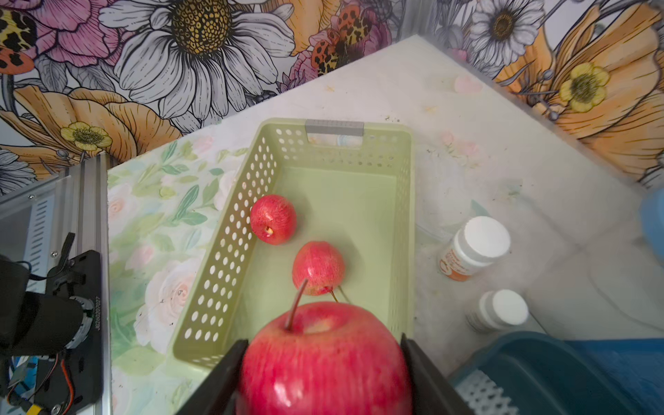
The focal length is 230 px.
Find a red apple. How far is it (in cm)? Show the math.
Location: (273, 218)
Opposite edges: (273, 194), (273, 244)
Span in the image = 244 - 194 = 50 px
True span ≈ 6.1 cm
Distance = focal length · true span / span in the image = 230 · 6.1 / 50 = 28.1 cm
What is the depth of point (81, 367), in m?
0.283
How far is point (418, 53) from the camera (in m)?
0.497
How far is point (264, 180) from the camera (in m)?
0.343
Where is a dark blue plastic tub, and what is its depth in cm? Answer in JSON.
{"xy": [550, 382], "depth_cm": 22.5}
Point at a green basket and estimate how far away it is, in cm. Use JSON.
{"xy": [340, 166], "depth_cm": 36.5}
